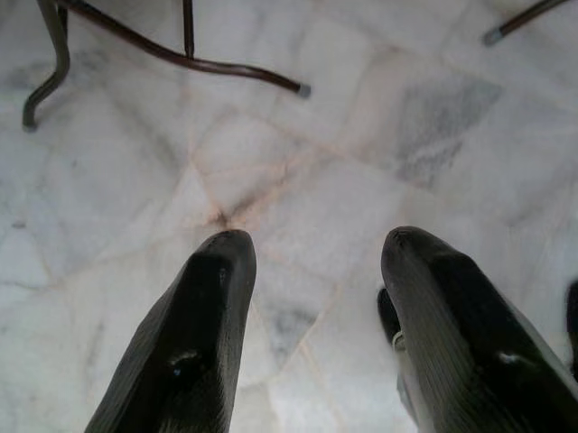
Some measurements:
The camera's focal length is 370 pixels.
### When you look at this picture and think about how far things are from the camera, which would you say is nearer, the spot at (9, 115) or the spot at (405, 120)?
spot at (405, 120)

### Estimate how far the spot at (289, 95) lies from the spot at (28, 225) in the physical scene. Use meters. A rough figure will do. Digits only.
0.66

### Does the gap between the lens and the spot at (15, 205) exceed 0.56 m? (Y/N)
Y

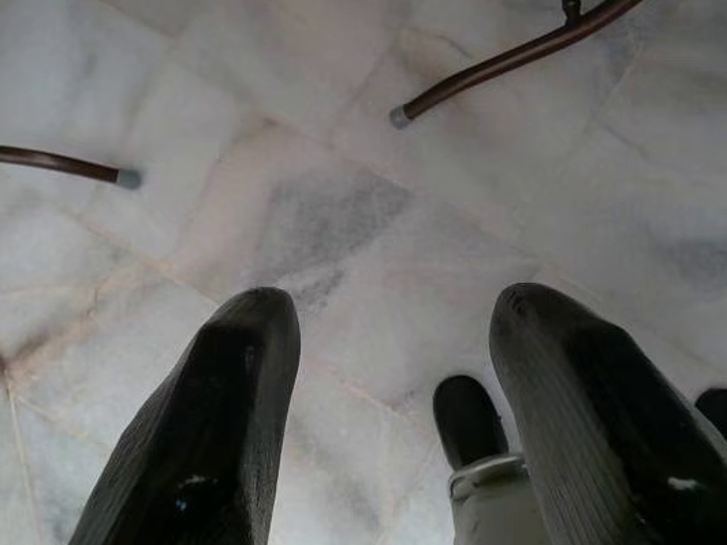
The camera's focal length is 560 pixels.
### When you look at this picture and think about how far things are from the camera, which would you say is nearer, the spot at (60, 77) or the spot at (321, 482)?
spot at (321, 482)

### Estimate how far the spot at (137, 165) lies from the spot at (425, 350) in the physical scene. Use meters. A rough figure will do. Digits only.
0.48

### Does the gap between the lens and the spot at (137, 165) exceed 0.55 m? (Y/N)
Y

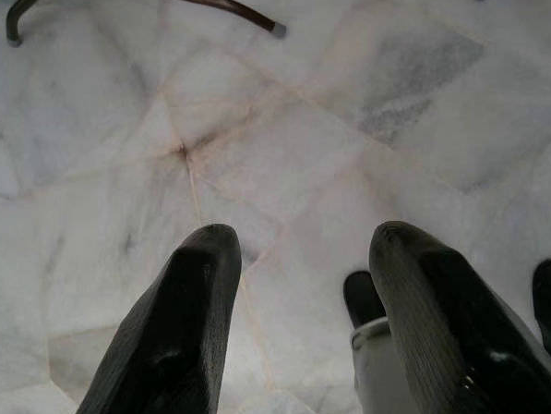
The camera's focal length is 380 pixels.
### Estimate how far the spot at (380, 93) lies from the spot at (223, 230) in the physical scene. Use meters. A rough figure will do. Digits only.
0.69

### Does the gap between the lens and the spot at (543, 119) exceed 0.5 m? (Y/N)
Y

